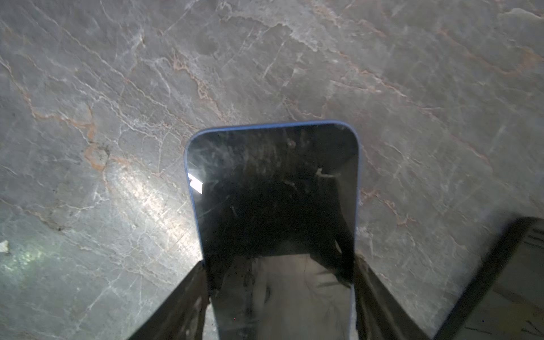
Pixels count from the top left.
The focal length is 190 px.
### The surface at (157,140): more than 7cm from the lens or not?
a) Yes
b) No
a

